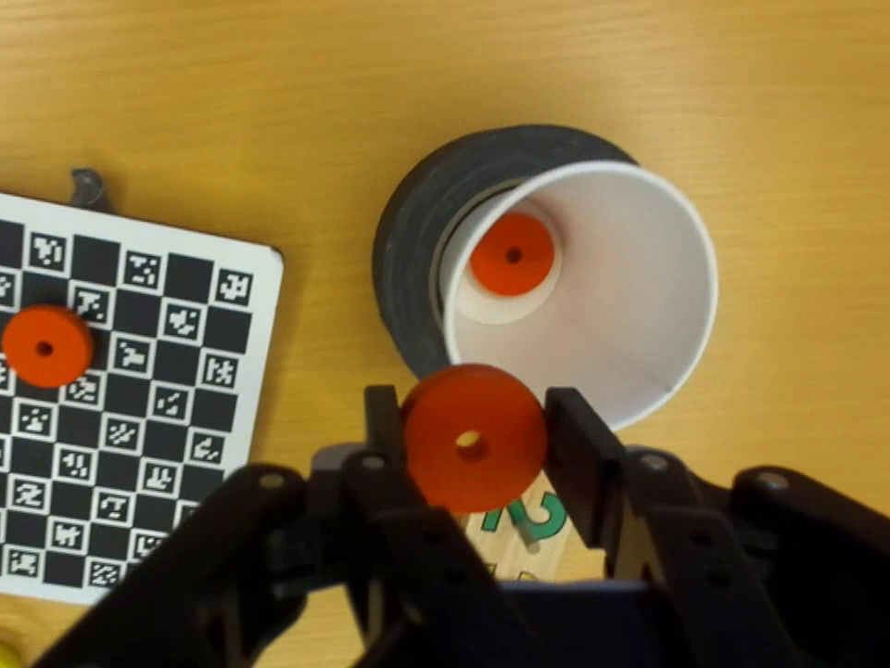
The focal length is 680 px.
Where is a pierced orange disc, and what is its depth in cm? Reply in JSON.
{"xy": [473, 416], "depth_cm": 16.0}
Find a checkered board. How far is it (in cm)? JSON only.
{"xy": [57, 476], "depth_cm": 32.4}
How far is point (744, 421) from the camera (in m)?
0.349
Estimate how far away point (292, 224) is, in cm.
31.1
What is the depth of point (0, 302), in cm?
29.6
